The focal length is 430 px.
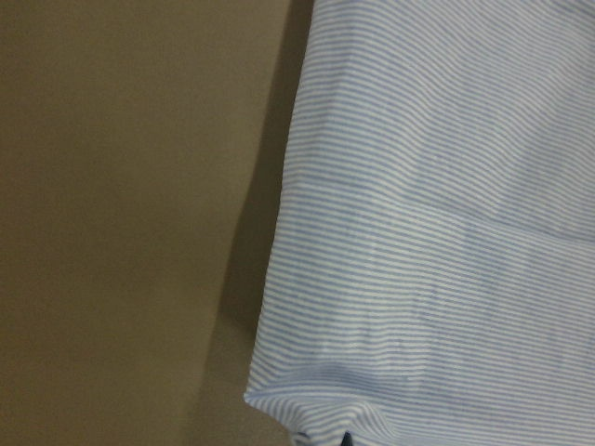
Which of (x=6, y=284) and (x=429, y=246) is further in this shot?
(x=429, y=246)

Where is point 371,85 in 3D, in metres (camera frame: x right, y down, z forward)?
(0.029, -0.056, 0.172)

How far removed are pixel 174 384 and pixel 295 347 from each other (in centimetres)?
5.5

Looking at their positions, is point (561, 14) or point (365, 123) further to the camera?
point (561, 14)

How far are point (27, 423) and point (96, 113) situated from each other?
0.396 feet

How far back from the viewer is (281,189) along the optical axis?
0.187m

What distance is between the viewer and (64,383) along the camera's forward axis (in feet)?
0.547

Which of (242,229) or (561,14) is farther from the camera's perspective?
(561,14)

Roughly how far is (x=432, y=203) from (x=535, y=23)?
0.361ft

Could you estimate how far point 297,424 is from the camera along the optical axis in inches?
5.69

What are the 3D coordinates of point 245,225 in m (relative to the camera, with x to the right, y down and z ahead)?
(-0.022, 0.000, 0.183)

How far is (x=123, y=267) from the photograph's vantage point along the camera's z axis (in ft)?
0.561

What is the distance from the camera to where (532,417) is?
21.3 centimetres

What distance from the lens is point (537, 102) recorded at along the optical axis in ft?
0.698

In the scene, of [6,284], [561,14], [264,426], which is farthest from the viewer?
[561,14]

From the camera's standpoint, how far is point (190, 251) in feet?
0.582

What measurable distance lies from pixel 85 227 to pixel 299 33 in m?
0.119

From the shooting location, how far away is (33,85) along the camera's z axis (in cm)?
16.0

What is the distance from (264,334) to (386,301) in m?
0.052

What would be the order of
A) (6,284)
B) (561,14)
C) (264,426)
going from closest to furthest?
(6,284)
(264,426)
(561,14)

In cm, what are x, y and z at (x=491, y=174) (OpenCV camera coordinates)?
(9.1, -2.4, 20.3)

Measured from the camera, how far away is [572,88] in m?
0.224

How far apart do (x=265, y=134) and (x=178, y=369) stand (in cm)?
10.5
